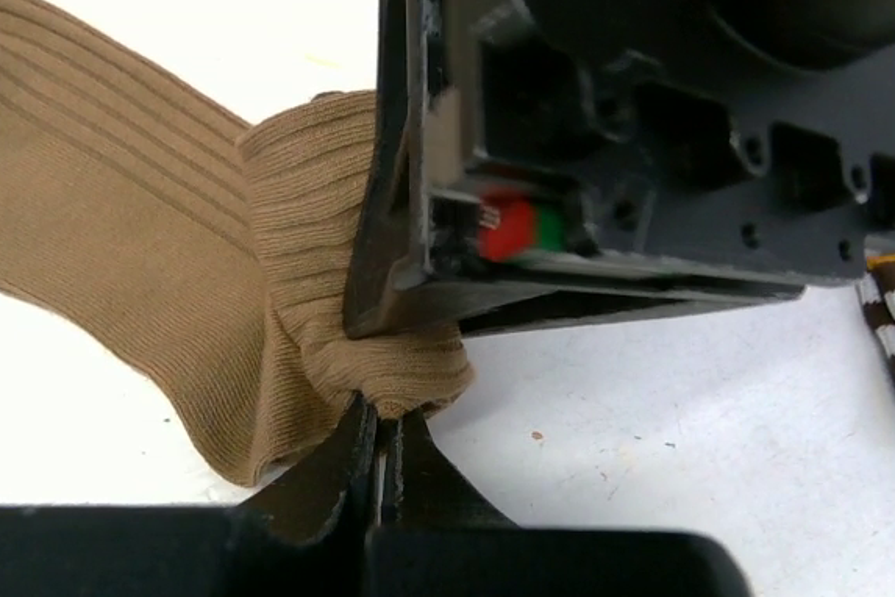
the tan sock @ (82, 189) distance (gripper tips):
102 millimeters.
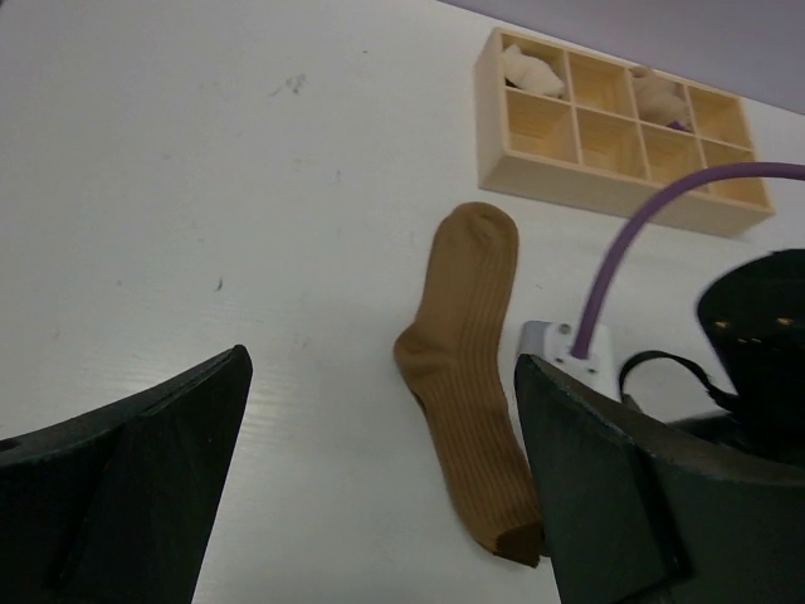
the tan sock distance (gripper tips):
254 millimeters.
